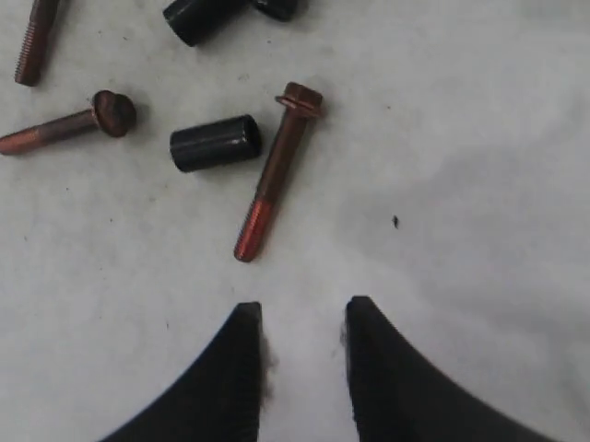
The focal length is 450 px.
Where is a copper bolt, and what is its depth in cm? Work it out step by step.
Position in the image: (301, 101)
Edges: (257, 254), (303, 86)
Span in pixels = sqrt((303 - 257)**2 + (254 - 86)**2) = 174 px
Real span ~ 7.0 cm
Depth = focal length * real span / span in pixels = 450 * 7.0 / 174 = 18.1 cm
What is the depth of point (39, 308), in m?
0.216
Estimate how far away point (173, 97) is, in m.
0.195
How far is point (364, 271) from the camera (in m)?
0.179
